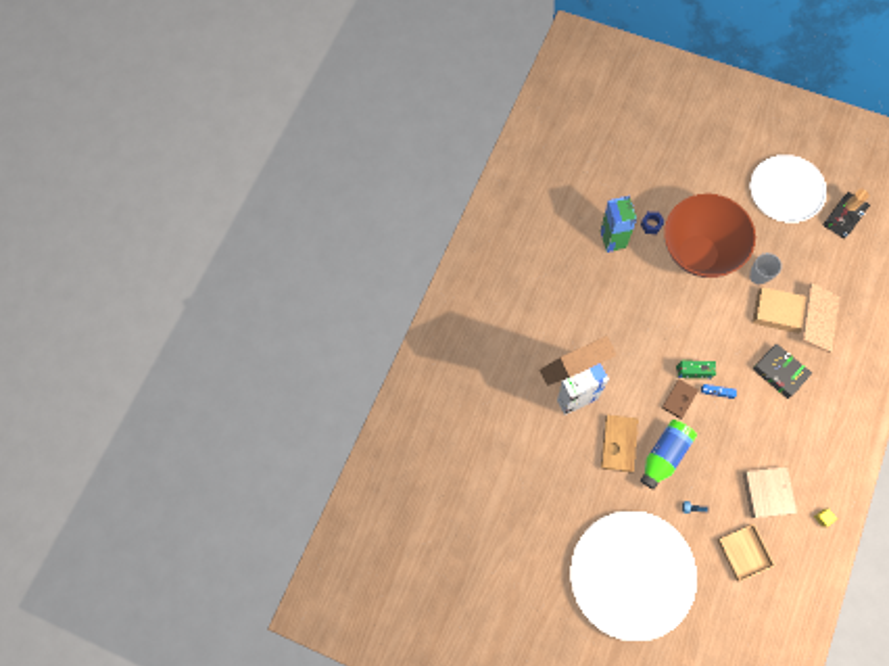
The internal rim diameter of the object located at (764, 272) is 4 cm.
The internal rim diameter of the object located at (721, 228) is 16 cm.
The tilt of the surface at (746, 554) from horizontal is 1°.
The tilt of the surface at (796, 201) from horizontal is 1°.
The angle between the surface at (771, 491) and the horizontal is 0°.
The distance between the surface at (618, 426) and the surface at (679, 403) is 12 cm.
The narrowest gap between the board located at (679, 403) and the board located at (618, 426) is 5 cm.
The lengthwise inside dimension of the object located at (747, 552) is 7 cm.
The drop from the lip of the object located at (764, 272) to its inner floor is 5 cm.
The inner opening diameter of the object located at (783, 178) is 14 cm.
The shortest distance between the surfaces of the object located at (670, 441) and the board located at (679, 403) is 2 cm.
